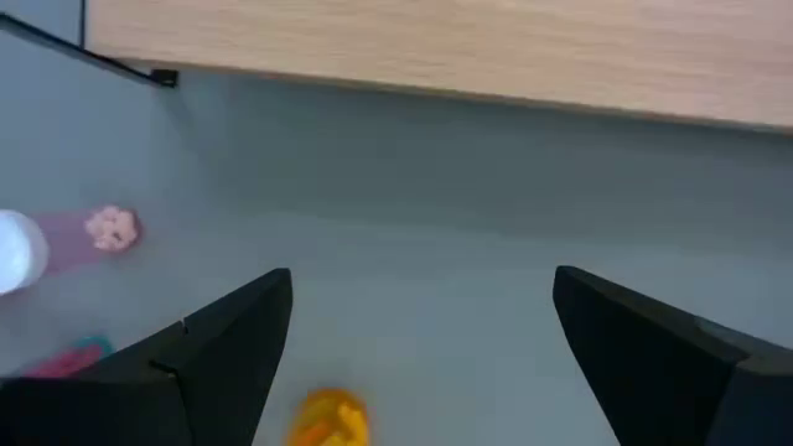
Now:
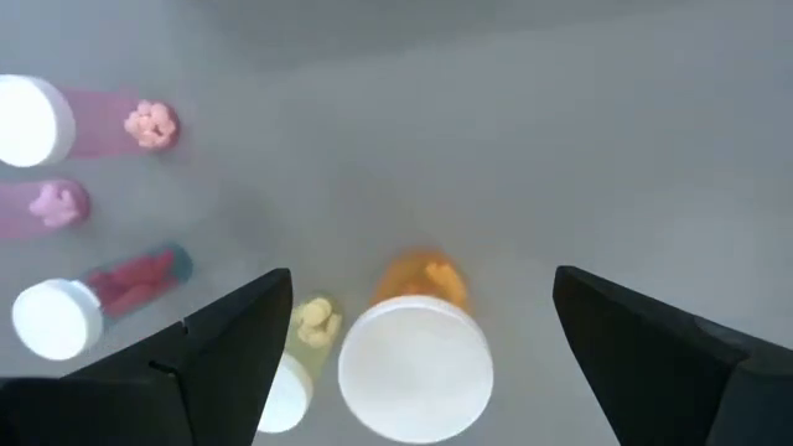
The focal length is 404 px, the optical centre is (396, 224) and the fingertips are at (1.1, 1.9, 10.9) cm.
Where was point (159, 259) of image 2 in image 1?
[88, 351]
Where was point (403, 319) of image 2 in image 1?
out of view
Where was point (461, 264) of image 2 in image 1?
[370, 409]
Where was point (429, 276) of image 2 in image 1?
[342, 420]
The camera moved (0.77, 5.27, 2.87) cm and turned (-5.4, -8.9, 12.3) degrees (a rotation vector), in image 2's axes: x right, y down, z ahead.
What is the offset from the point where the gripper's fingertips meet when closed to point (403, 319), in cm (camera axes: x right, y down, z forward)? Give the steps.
In image 1: out of view, so can't triangulate
Estimated depth: about 10.9 cm
Right of the camera = (x - centre x) * depth / focal length = (403 - 396) * 10.9 / 404 = 0.2 cm
Down from the camera = (y - centre y) * depth / focal length = (319 - 224) * 10.9 / 404 = 2.6 cm
From the fingertips = (right, down, depth) - fingertips = (0.2, 2.6, 10.9) - (1.1, 1.9, 10.9) = (-0.9, 0.7, 0.0) cm
Would closing now pinch that exact spot? yes
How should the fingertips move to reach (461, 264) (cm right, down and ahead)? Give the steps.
In image 1: (370, 409)
Lens distortion: small
Without the rotation = (370, 409) rotated by (5.4, 8.9, -12.3) degrees = (467, 361)
Parallax in y = 361 - 264 = 97 px
Pixels from centre = 361 - 224 = 137 px
Depth = (focal length * move down - pixels from centre * move ahead) / parallax = (404 * 5.27 - 137 * 2.87) / 97 = (2129.08 - 393.19) / 97 = 1735.89 / 97 = 17.9 cm
Right of the camera = (x - centre x) * depth / focal length = (461 - 396) * 17.9 / 404 = 2.9 cm
Down from the camera = (y - centre y) * depth / focal length = (264 - 224) * 17.9 / 404 = 1.8 cm
From the fingertips = (right, down, depth) - fingertips = (2.9, 1.8, 17.9) - (1.1, 1.9, 10.9) = (1.8, -0.1, 7.0) cm
Would closing now pinch that exact spot? no
